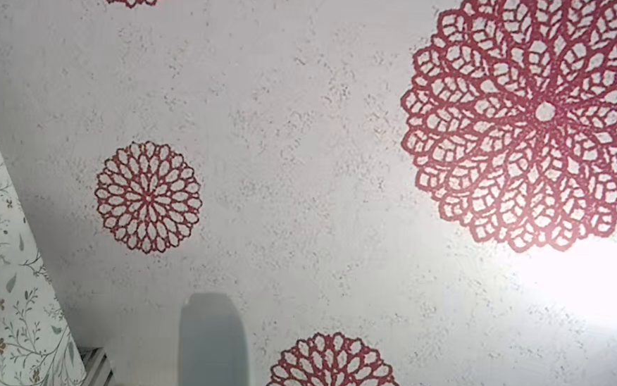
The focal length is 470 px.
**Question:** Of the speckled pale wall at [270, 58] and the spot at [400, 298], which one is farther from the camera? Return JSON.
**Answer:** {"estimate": "spot at [400, 298]"}

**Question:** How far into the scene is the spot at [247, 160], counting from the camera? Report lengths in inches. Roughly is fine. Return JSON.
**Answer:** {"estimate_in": 28}

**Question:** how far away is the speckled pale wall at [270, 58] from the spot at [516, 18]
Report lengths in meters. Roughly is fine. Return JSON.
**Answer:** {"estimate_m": 0.33}

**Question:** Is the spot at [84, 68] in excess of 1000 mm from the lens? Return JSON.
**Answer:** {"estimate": false}

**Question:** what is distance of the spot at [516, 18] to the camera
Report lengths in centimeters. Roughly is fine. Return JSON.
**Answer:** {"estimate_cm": 69}

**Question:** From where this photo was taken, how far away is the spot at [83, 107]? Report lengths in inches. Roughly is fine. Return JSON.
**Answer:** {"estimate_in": 26}

